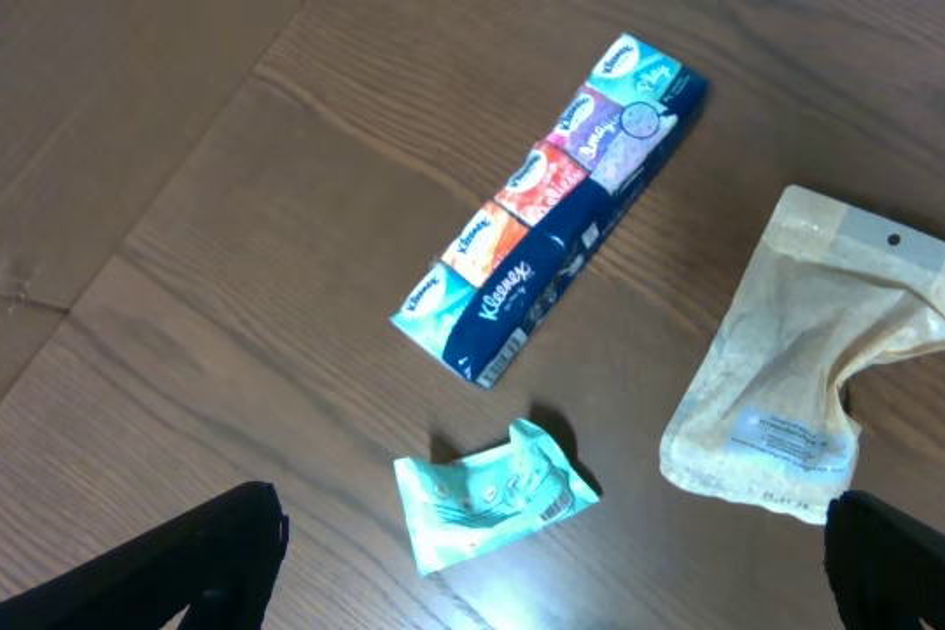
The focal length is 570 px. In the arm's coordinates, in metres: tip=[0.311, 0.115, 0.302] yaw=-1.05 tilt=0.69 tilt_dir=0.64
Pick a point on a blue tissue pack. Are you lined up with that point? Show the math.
Blue tissue pack: at (466, 321)
Where the gripper would land if it went straight down: (591, 465)
Error right in the image ≈ -0.079 m
Error up in the image ≈ 0.091 m
Image right, in the arm's axes = (cos(yaw), sin(yaw)) = (cos(-1.05), sin(-1.05)) = (0.498, -0.867)
Image up, in the arm's axes = (-sin(yaw), cos(yaw)) = (0.867, 0.498)
Move = error right × image right + error up × image up = -0.079 × (0.498, -0.867) + 0.091 × (0.867, 0.498) = (0.040, 0.114) m
Target = tip + move = (0.311, 0.115) + (0.040, 0.114) = (0.351, 0.229) m
Distance to move = √(0.040² + 0.114²) = 0.121 m
Lined up (within 0.02 m)? 0.121 ≥ 0.02, so no
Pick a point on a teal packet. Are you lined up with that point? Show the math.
Teal packet: at (482, 499)
Where the gripper would land if it went straight down: (591, 465)
Error right in the image ≈ -0.072 m
Error up in the image ≈ -0.022 m
Image right, in the arm's axes = (cos(yaw), sin(yaw)) = (cos(-1.05), sin(-1.05)) = (0.498, -0.867)
Image up, in the arm's axes = (-sin(yaw), cos(yaw)) = (0.867, 0.498)
Move = error right × image right + error up × image up = -0.072 × (0.498, -0.867) + (-0.022) × (0.867, 0.498) = (-0.055, 0.051) m
Target = tip + move = (0.311, 0.115) + (-0.055, 0.051) = (0.256, 0.166) m
Distance to move = √((-0.055)² + 0.051²) = 0.075 m
Lined up (within 0.02 m)? 0.075 ≥ 0.02, so no
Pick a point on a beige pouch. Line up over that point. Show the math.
Beige pouch: at (861, 294)
Where the gripper would land if it went straight down: (591, 465)
Error right in the image ≈ 0.176 m
Error up in the image ≈ 0.110 m
Image right, in the arm's axes = (cos(yaw), sin(yaw)) = (cos(-1.05), sin(-1.05)) = (0.498, -0.867)
Image up, in the arm's axes = (-sin(yaw), cos(yaw)) = (0.867, 0.498)
Move = error right × image right + error up × image up = 0.176 × (0.498, -0.867) + 0.110 × (0.867, 0.498) = (0.183, -0.098) m
Target = tip + move = (0.311, 0.115) + (0.183, -0.098) = (0.494, 0.017) m
Distance to move = √(0.183² + (-0.098)²) = 0.208 m
Lined up before moving (within 0.02 m)? 0.208 ≥ 0.02, so no
